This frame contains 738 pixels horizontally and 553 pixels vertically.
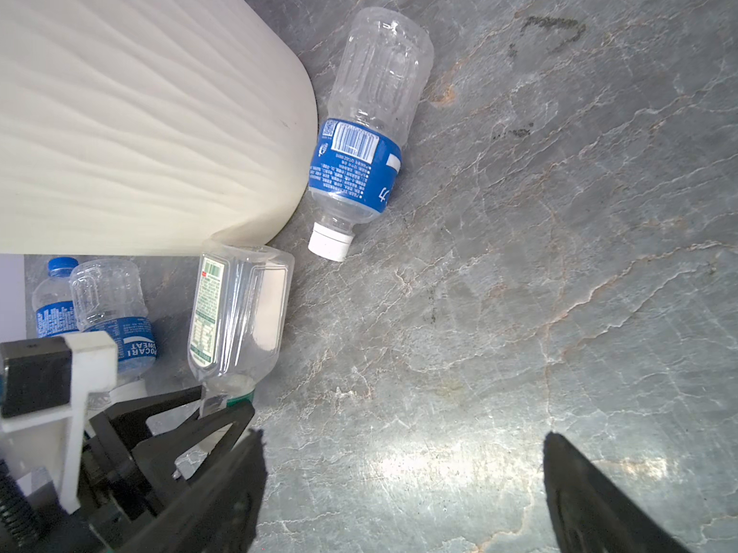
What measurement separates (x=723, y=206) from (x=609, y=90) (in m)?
0.093

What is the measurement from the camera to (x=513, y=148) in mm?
218

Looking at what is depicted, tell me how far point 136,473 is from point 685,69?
41.0cm

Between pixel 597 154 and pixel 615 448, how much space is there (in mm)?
173

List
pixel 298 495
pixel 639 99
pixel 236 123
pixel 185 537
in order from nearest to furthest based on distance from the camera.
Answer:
pixel 185 537 < pixel 639 99 < pixel 236 123 < pixel 298 495

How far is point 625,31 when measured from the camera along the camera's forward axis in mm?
185

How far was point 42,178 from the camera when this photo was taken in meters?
0.175

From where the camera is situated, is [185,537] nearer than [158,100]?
Yes

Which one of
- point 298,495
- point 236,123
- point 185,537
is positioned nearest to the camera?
point 185,537

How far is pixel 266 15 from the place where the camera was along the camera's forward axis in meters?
0.349

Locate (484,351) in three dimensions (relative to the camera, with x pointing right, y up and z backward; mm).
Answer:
(84, -51, -227)

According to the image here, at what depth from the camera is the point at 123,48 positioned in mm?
171

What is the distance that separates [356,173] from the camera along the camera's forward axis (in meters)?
0.219

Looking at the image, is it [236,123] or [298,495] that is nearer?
[236,123]

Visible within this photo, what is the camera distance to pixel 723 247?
16.0cm

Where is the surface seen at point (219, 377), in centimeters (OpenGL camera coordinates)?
(-11.4, -7.3, -26.6)

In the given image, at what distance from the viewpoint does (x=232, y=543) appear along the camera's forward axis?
0.282ft

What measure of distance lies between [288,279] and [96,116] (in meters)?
0.153

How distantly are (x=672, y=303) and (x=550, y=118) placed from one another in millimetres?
133

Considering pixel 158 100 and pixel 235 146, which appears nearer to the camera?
pixel 158 100

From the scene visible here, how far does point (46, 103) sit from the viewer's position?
15.9 centimetres

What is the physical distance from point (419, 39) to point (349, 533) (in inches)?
14.38

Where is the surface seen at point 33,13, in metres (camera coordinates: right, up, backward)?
(-0.135, 0.100, -0.144)
